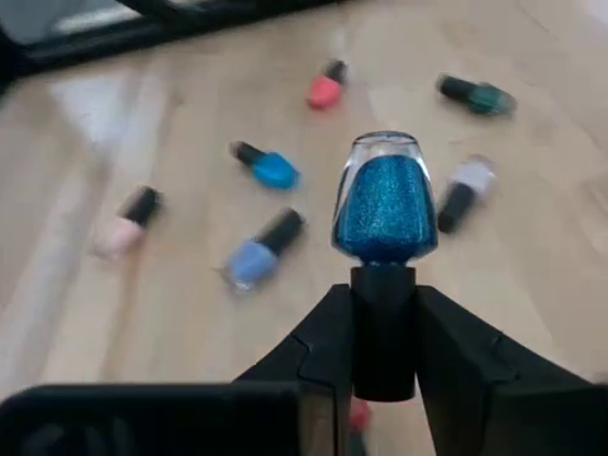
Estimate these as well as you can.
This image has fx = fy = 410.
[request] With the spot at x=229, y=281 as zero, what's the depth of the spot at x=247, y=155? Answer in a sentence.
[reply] Relative to the spot at x=229, y=281, the spot at x=247, y=155 is further back by 7.3 cm.
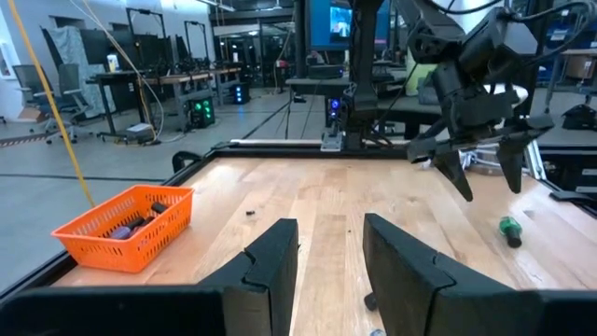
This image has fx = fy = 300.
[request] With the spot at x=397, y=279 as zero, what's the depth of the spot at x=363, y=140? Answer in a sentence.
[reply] Relative to the spot at x=397, y=279, the spot at x=363, y=140 is further back by 70.6 cm.
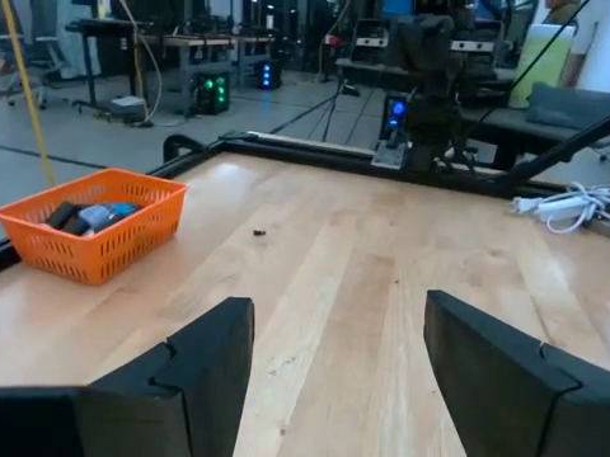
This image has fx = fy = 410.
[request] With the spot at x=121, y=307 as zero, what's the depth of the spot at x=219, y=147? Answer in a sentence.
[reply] Relative to the spot at x=121, y=307, the spot at x=219, y=147 is further back by 41.1 cm.
